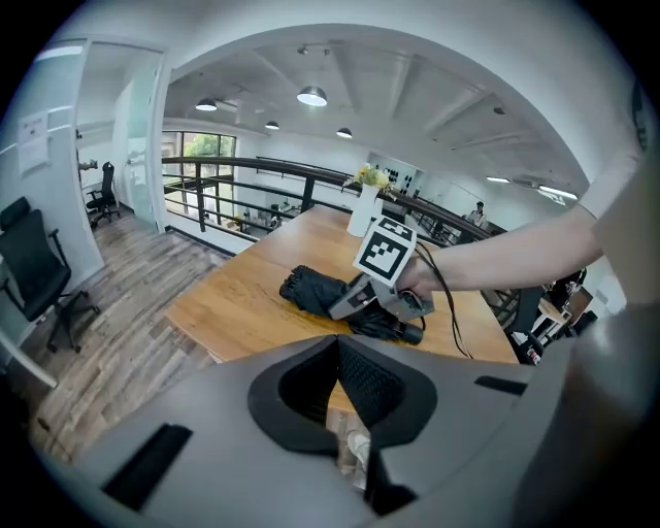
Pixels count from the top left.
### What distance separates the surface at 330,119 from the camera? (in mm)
4773 mm

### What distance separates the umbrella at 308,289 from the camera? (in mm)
299 mm

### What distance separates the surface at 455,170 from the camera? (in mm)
5155 mm

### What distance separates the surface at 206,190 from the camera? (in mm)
4840 mm

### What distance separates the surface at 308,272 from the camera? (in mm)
312 mm

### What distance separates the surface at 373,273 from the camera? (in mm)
210 mm

